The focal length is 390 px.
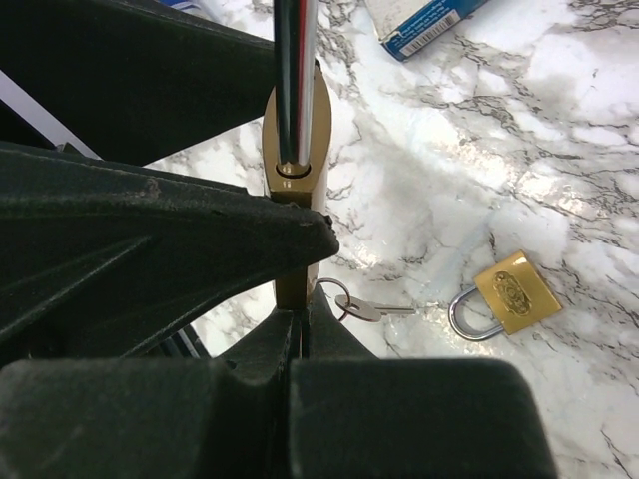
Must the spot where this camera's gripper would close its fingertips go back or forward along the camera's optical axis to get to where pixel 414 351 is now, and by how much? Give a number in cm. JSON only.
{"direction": "forward", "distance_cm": 10.5}

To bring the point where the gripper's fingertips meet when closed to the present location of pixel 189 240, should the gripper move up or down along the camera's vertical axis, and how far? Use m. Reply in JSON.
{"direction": "up", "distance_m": 0.020}

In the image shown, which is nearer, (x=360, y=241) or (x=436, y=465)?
(x=436, y=465)

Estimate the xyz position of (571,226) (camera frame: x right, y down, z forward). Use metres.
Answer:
(0.132, -0.008, 0.205)

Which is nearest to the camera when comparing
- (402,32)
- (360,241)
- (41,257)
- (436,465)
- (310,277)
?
(436,465)

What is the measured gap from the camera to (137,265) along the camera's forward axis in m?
0.08

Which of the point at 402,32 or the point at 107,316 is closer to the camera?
the point at 107,316

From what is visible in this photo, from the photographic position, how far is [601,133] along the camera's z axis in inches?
7.86

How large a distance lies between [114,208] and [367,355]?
0.183 ft

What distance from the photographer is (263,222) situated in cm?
7.3

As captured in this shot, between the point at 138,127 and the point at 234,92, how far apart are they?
3.3cm

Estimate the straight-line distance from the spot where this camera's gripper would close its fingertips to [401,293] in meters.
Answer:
0.13

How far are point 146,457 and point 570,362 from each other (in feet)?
0.75

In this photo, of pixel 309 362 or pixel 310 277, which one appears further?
pixel 310 277

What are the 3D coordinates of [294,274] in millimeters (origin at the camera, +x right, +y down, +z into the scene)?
(-7, 9, 103)

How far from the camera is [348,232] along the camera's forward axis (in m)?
0.29

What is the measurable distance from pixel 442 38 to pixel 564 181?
0.405 feet

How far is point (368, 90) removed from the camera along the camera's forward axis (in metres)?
0.29

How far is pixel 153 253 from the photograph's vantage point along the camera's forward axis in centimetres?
7.5

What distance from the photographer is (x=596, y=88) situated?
0.664ft

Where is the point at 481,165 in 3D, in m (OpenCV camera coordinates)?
(0.096, -0.046, 0.236)

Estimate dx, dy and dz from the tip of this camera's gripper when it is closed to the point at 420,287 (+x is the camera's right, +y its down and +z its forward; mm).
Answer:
(70, 10, 105)

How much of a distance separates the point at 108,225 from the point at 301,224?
0.03 meters

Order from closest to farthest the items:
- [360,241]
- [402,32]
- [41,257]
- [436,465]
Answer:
[436,465] < [41,257] < [402,32] < [360,241]

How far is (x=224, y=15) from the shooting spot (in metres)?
0.41

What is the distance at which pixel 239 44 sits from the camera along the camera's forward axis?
0.11 metres

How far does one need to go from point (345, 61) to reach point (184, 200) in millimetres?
276
